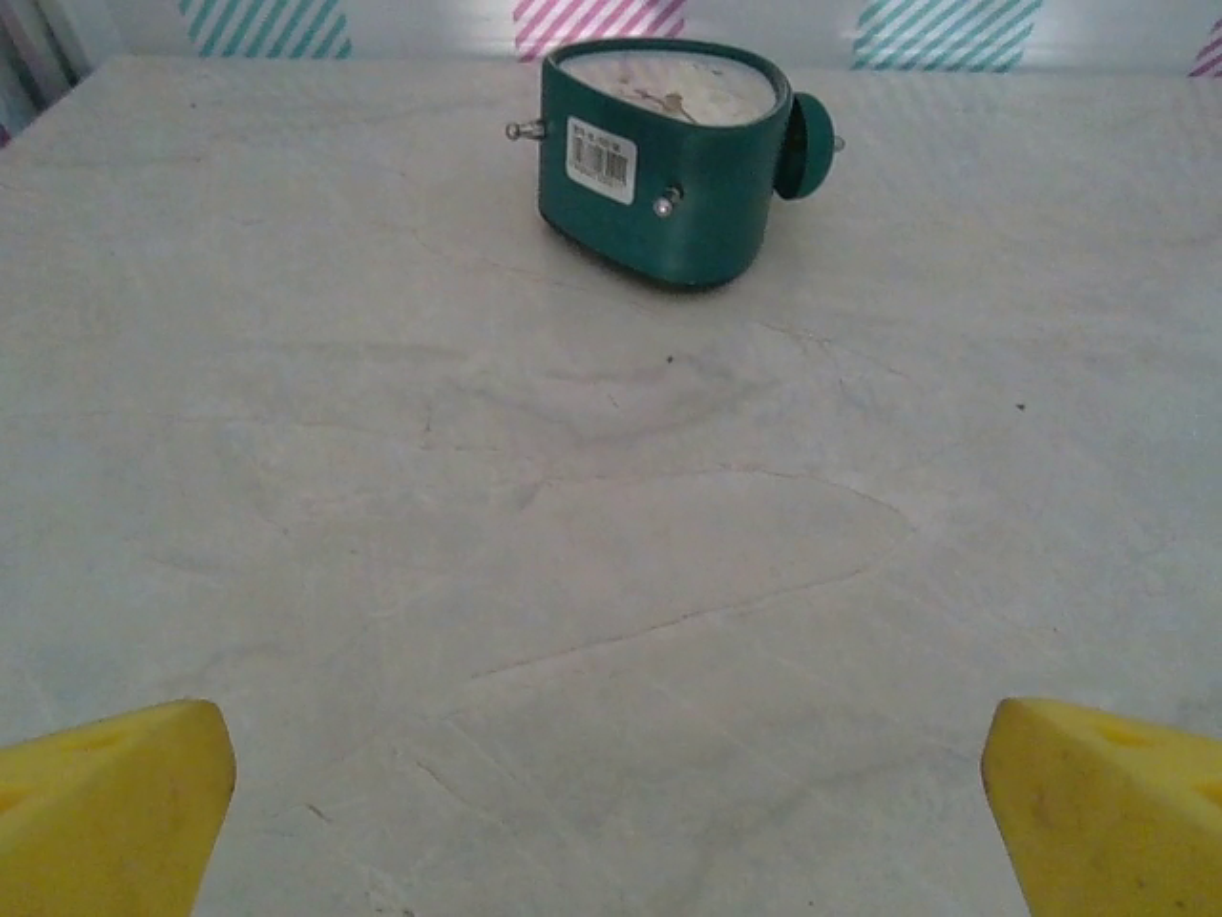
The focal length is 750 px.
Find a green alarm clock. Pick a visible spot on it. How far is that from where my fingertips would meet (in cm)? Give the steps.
Where the fingertips would meet: pixel (606, 744), depth ≈ 9.3 cm
Green alarm clock: pixel (665, 153), depth ≈ 22.8 cm
Ahead = object depth - fingertip depth = 22.8 - 9.3 = 13.5 cm
Right of the fingertips ≈ 1.9 cm
Down from the fingertips ≈ -12.9 cm
Straight-line distance = √(ahead² + right² + down²) = √(13.5² + 1.9² + (-12.9)²) = 18.8 cm
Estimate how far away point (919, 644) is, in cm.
17.3
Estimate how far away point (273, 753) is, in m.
0.157
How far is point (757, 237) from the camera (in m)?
0.264
